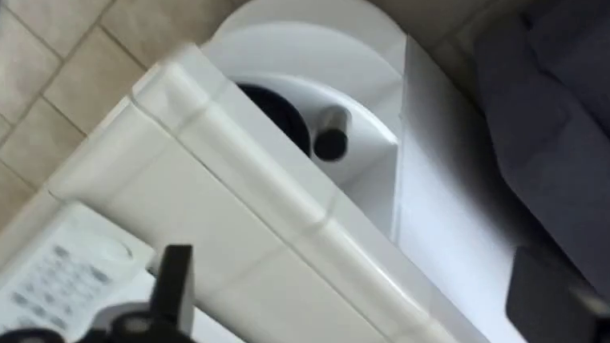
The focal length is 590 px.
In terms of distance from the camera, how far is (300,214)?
543 mm

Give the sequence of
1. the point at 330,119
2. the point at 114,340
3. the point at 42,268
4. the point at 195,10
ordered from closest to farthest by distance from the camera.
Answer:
the point at 114,340
the point at 42,268
the point at 330,119
the point at 195,10

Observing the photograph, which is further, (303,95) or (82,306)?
(303,95)

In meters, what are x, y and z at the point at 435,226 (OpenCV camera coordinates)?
(0.165, 0.071, 0.776)

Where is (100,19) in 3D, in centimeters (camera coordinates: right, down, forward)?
(-53.6, -39.8, 151.4)

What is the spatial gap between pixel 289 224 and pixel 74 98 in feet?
4.272

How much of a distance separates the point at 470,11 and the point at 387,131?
0.638 meters

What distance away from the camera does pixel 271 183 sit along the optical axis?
53.2 cm

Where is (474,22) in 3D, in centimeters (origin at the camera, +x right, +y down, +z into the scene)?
(36.9, -32.8, 137.8)

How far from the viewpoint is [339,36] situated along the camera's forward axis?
3.684 ft

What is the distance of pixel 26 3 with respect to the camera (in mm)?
1523

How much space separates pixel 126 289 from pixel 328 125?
37.2 cm

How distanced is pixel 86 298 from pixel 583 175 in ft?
2.160

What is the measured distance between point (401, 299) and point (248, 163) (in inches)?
7.84

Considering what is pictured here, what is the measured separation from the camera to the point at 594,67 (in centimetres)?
92.7

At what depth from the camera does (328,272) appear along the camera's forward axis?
57.1 centimetres

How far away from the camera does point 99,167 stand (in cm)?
55.0

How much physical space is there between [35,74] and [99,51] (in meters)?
0.231

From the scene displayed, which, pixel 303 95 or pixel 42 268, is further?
pixel 303 95

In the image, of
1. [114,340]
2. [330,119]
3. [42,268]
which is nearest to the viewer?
[114,340]

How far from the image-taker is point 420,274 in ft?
1.998

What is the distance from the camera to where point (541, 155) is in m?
0.841

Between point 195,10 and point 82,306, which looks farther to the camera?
point 195,10
